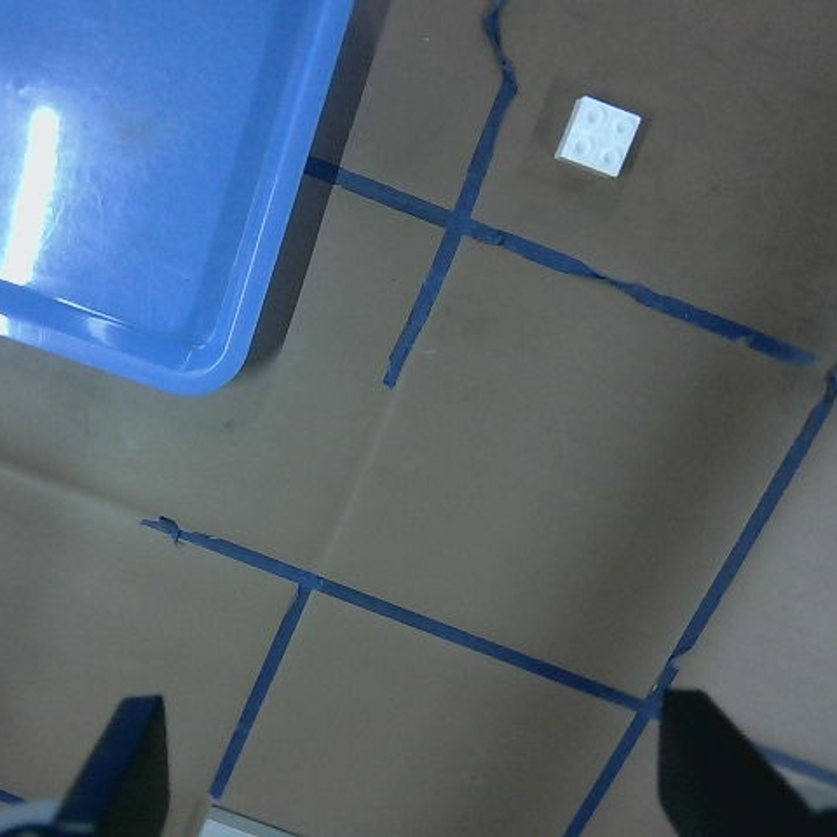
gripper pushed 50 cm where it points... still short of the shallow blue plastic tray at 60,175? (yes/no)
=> No
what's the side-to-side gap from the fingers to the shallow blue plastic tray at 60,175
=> Left by 17.8 cm
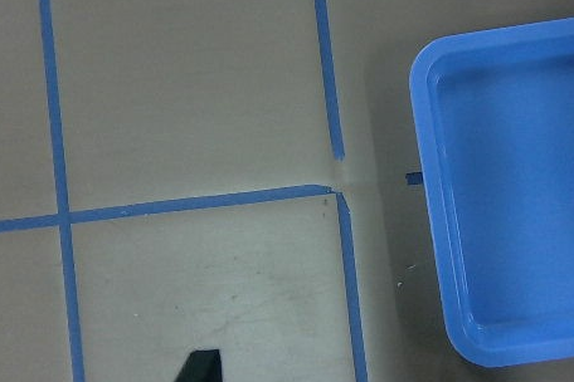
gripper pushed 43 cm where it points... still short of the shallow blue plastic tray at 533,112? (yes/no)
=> No
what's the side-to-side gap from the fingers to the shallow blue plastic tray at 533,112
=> Right by 13.6 cm
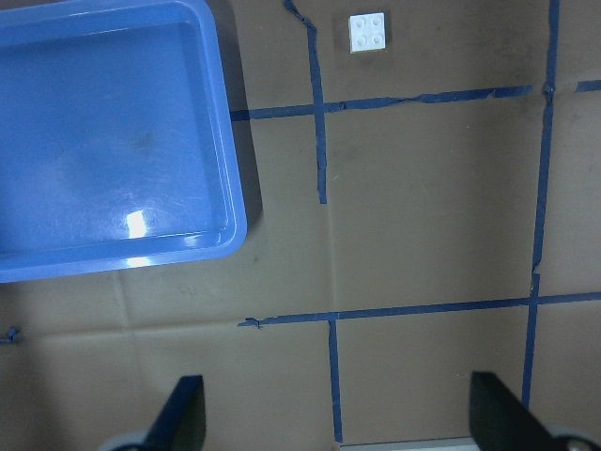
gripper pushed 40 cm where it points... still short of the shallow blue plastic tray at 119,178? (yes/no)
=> No
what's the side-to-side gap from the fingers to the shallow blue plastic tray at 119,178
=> Left by 21.1 cm
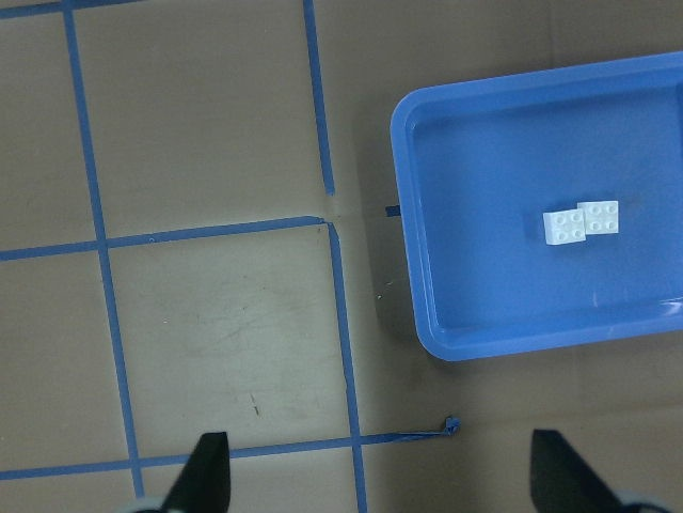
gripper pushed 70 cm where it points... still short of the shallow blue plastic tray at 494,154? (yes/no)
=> No
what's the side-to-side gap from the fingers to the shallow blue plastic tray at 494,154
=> Right by 14.0 cm
